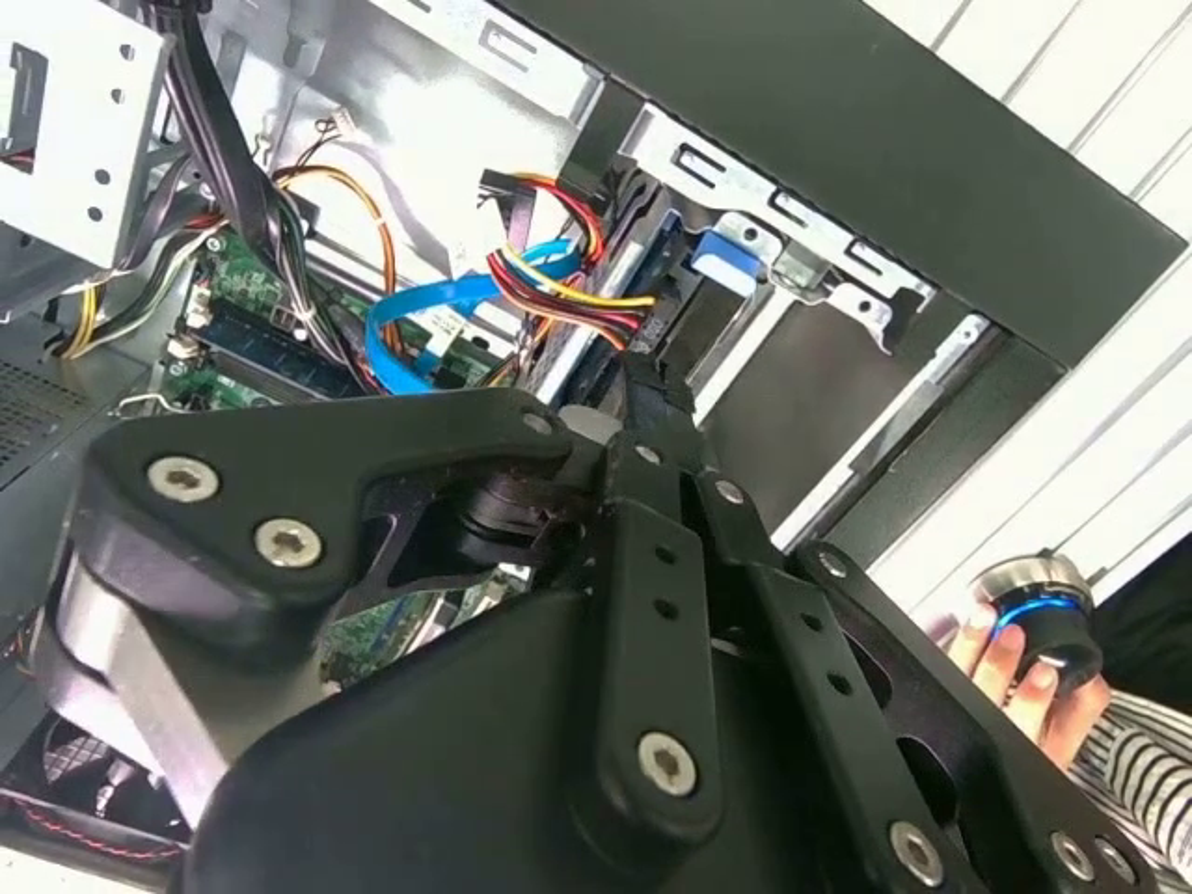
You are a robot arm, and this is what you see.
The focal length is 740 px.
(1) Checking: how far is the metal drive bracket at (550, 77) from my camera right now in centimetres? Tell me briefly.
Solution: 15.3 cm from the camera.
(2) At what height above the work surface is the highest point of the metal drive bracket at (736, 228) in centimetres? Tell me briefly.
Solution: It reaches 16.2 cm.
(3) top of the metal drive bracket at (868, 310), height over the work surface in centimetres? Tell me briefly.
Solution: It reaches 16.2 cm.
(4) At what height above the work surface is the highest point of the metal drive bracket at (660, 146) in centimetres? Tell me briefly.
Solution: It reaches 17.3 cm.
